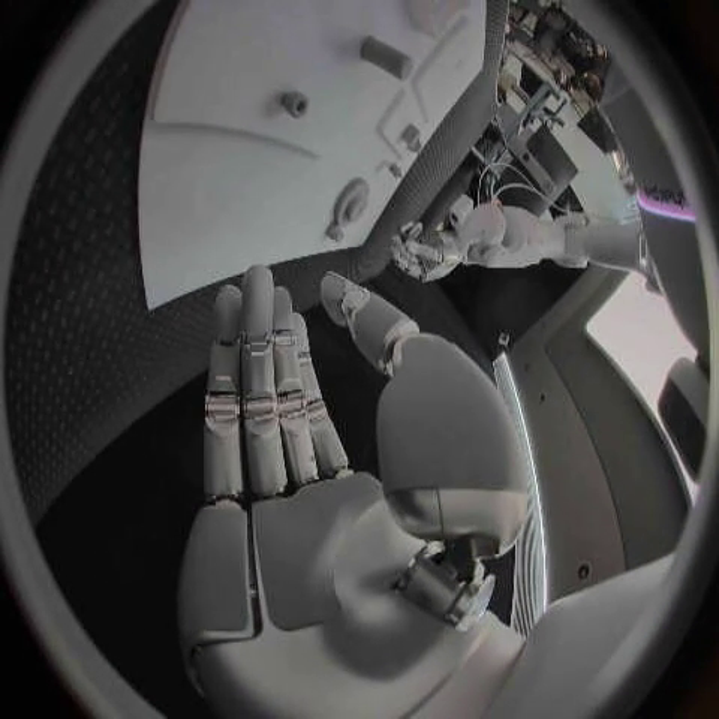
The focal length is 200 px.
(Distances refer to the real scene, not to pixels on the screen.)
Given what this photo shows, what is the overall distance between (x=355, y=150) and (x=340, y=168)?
2.4cm

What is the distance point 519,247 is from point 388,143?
0.302 m

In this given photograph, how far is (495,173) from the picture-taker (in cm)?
77.0

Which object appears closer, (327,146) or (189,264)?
(189,264)

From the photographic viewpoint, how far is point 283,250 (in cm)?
21.8

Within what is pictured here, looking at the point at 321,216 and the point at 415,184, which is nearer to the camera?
the point at 321,216

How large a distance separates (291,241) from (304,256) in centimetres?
5.0

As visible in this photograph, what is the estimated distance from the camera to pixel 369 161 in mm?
210

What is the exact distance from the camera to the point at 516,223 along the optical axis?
29.5 cm

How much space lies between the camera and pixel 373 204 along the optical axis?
31.4cm

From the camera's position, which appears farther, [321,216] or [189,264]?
[321,216]

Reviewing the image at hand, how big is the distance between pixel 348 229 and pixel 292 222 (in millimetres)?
138

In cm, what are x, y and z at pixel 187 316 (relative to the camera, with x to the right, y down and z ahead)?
(-16.6, -3.3, 15.8)

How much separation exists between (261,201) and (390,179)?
0.796 feet

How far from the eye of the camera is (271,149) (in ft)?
0.363

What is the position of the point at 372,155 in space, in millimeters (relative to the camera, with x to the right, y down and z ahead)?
(22, -205, 204)

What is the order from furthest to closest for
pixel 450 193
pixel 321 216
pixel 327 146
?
pixel 450 193 > pixel 321 216 > pixel 327 146

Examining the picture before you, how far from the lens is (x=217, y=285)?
170 millimetres

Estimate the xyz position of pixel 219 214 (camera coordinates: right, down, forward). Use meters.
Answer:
(-0.104, -0.088, 0.118)

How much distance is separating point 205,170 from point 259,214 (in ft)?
0.216

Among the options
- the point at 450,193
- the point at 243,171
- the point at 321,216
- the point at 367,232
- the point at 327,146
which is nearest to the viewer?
the point at 243,171

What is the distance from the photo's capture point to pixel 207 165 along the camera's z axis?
0.278 ft

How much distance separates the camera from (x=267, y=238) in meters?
0.181
